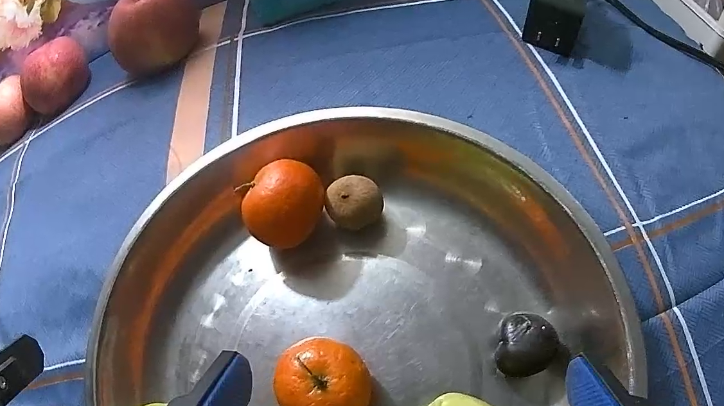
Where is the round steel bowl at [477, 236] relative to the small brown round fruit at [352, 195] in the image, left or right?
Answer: right
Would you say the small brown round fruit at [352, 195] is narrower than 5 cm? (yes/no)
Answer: yes
